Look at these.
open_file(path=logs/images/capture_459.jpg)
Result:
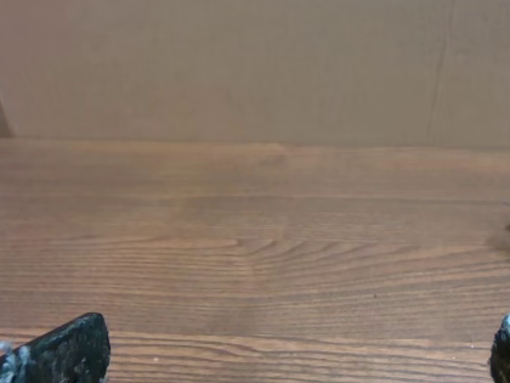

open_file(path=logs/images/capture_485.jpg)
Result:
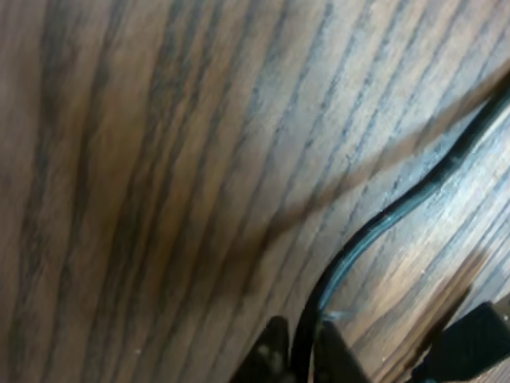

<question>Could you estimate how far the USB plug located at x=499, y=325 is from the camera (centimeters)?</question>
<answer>roughly 10.1 centimeters</answer>
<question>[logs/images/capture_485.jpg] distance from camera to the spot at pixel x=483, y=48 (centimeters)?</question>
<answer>roughly 9.2 centimeters</answer>
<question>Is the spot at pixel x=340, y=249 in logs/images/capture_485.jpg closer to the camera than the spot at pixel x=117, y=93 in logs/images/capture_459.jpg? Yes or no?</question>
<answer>yes</answer>
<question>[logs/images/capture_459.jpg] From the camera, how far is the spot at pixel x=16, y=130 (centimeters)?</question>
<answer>roughly 68.0 centimeters</answer>
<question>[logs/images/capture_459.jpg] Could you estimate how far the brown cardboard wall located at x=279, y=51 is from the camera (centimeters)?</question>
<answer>roughly 55.6 centimeters</answer>
